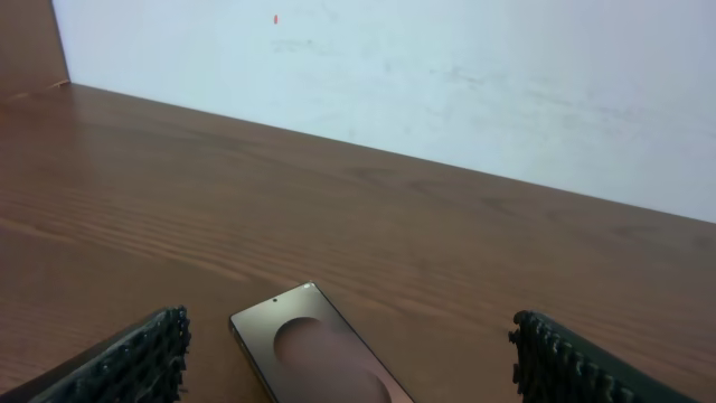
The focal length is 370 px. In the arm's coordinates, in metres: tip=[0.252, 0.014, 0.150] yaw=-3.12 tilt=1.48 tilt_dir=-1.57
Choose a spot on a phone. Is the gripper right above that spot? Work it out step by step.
Phone: at (317, 365)
Spot straight below the gripper: below the image
Error right in the image ≈ -0.001 m
Error up in the image ≈ 0.094 m
Image right, in the arm's axes = (cos(yaw), sin(yaw)) = (cos(-3.12), sin(-3.12)) = (-1.000, -0.022)
Image up, in the arm's axes = (-sin(yaw), cos(yaw)) = (0.022, -1.000)
Move = error right * image right + error up * image up = -0.001 * (-1.000, -0.022) + 0.094 * (0.022, -1.000) = (0.003, -0.094) m
Target = tip + move = (0.252, 0.014) + (0.003, -0.094) = (0.255, -0.080) m
Length of the move = sqrt(0.003^2 + (-0.094)^2) = 0.094 m
Lined up (within 0.02 m)? 0.094 >= 0.02, so no
